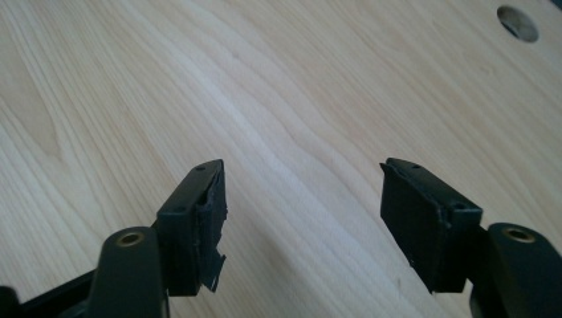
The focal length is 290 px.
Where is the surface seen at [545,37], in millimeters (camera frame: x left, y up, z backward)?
(-271, 124, -294)

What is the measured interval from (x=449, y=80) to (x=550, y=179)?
0.344 ft

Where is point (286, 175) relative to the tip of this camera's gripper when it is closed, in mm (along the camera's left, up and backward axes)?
(5, -3, -52)

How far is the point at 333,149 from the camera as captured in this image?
17.8 centimetres

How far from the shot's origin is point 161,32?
17.9 cm

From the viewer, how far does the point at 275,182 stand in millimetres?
160

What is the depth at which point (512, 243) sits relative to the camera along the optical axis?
6.1 cm

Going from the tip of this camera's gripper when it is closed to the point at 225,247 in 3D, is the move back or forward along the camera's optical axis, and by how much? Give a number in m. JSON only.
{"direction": "forward", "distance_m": 0.029}

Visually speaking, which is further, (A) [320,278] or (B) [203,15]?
(B) [203,15]

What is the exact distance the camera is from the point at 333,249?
0.506ft

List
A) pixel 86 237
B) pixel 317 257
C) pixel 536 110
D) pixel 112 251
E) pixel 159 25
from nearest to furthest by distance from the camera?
pixel 112 251 < pixel 86 237 < pixel 317 257 < pixel 159 25 < pixel 536 110

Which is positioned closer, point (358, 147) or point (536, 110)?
point (358, 147)

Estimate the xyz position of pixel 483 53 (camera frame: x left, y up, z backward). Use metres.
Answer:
(-0.182, 0.094, -0.257)

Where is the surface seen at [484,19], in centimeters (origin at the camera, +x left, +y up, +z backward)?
(-19.9, 13.6, -27.9)

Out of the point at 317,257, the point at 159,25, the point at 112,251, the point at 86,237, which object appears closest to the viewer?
the point at 112,251

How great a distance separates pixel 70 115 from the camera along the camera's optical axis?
146 millimetres

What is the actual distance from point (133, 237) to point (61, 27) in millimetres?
163

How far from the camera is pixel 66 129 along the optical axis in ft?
0.47

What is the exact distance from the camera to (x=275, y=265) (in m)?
0.14

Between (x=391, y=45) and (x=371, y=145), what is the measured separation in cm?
9.6

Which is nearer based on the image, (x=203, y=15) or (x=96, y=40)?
(x=96, y=40)

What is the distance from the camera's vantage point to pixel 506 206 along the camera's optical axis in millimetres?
196

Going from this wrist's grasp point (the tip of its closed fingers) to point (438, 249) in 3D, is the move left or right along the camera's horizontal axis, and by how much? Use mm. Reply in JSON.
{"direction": "right", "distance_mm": 30}

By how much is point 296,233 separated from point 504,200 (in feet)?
0.50

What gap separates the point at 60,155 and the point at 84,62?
56 mm

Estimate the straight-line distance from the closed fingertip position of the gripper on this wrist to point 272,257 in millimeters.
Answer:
56

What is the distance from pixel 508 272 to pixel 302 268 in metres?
0.10
